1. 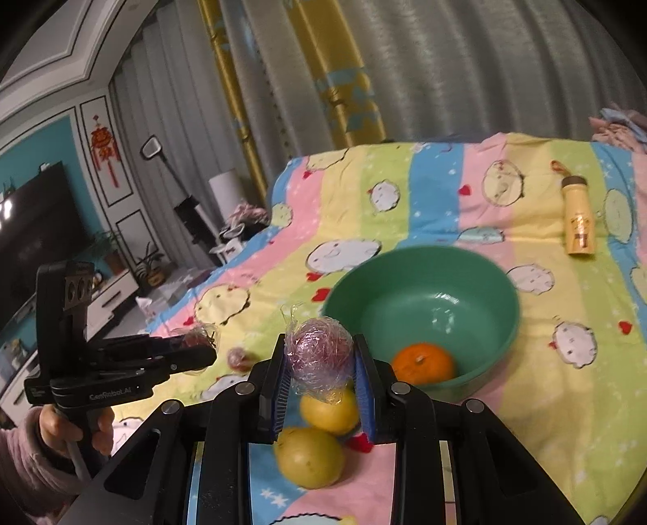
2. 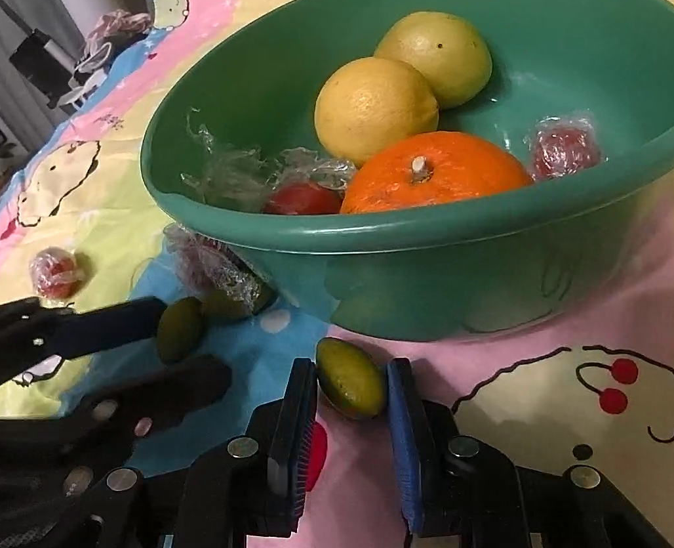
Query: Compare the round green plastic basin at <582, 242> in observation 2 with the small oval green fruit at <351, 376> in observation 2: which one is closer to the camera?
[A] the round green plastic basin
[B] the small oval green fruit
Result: [A]
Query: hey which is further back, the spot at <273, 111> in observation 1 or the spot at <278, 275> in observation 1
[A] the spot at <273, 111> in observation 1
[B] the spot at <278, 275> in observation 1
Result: [A]
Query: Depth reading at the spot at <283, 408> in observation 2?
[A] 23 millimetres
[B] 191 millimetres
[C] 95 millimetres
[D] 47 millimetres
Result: [C]
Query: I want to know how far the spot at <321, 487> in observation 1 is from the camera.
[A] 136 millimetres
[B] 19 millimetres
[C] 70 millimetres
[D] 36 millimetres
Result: [A]
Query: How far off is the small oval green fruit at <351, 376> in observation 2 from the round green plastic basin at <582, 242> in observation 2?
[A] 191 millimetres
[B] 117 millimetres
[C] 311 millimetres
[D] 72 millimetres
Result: [D]
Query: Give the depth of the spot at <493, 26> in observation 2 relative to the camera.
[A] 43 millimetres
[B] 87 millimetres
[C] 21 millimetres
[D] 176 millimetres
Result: [D]
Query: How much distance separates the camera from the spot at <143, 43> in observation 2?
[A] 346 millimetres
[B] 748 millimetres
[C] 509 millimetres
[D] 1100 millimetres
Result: [C]
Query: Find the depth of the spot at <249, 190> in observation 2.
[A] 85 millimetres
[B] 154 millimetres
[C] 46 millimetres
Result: [B]
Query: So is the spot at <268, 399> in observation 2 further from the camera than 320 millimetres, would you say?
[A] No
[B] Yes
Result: [A]
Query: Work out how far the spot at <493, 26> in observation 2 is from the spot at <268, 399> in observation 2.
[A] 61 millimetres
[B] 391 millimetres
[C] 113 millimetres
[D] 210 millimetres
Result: [D]
